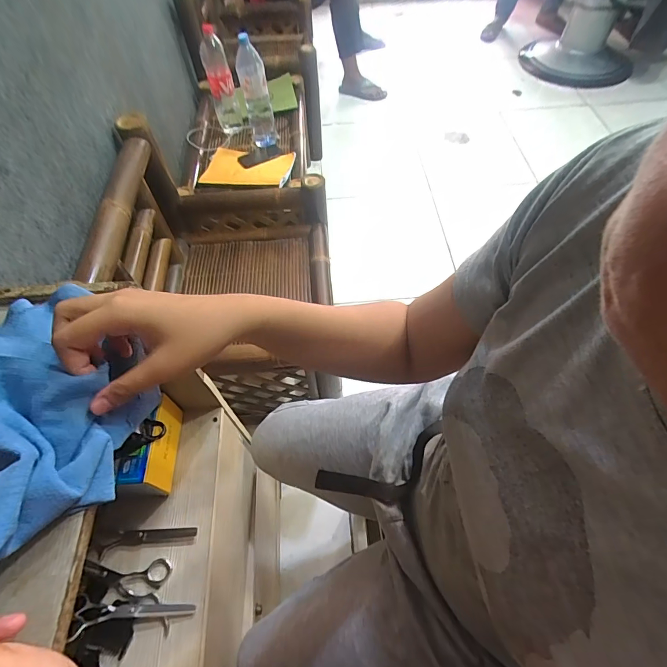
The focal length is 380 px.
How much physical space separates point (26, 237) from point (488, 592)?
0.80 m

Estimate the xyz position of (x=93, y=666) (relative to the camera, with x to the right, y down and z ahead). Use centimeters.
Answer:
(-25.9, 35.9, 40.9)

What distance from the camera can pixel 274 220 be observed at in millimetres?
1203

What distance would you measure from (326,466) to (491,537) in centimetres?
35.7

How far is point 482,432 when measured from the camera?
274 mm

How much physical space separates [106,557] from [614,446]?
0.55 m

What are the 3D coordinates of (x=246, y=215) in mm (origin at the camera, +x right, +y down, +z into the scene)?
(-266, -361, 1162)

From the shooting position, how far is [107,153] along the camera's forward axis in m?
0.88

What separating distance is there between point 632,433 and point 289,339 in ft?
0.79

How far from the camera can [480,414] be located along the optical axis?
279mm

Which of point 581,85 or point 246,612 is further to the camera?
point 581,85

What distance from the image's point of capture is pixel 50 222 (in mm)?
683

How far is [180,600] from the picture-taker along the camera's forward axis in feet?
1.46

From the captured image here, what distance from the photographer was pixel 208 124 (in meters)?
1.34

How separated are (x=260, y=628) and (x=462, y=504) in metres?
0.47

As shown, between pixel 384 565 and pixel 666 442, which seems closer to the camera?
pixel 666 442

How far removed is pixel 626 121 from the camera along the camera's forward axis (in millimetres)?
1777

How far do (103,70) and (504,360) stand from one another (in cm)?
112.6

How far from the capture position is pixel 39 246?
65.9cm

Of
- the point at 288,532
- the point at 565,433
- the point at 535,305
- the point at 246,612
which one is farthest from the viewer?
the point at 288,532

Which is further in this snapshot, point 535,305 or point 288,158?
point 288,158

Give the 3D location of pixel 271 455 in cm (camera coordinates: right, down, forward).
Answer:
(-10.5, 20.8, 64.3)

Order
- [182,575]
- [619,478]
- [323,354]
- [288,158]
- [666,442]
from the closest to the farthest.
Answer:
[666,442]
[619,478]
[323,354]
[182,575]
[288,158]
